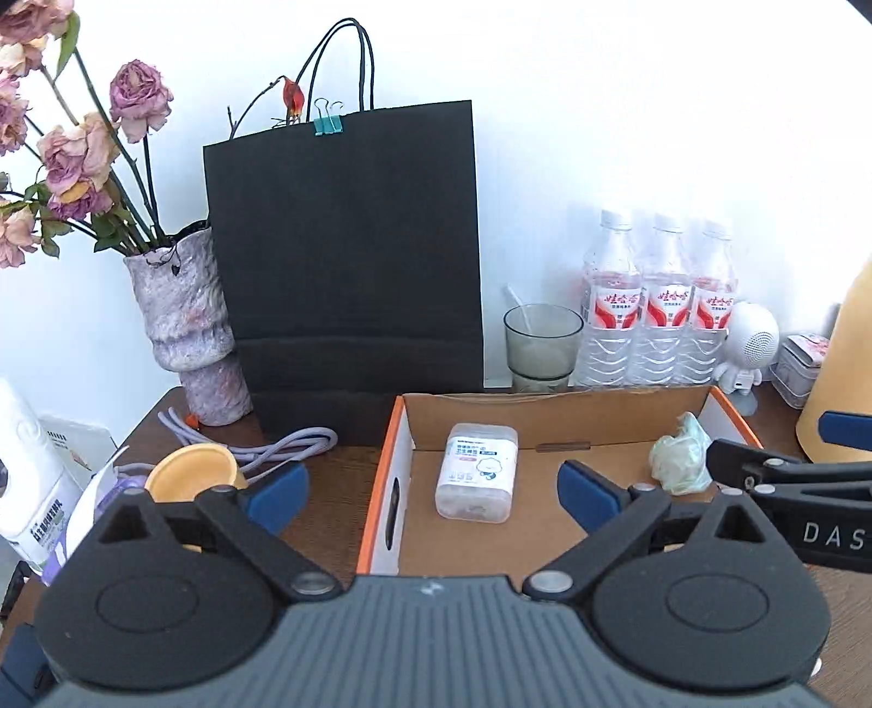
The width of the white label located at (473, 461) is 6 cm.
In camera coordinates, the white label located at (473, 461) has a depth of 34 cm.
